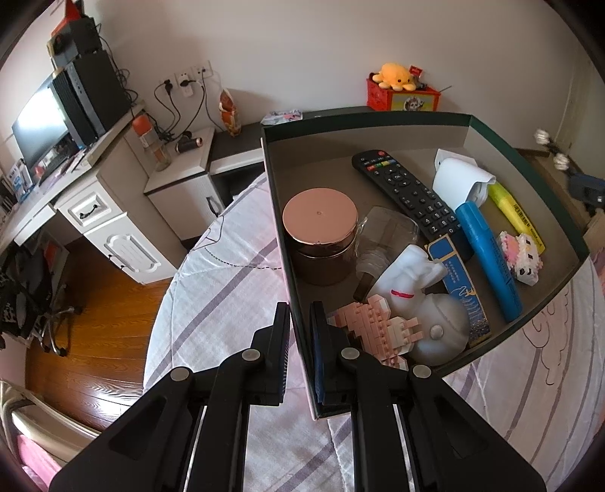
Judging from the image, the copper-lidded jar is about 0.063 m long.
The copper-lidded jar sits 0.131 m from the camera.
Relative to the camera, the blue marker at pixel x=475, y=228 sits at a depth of 0.137 m.
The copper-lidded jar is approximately 0.037 m in width.
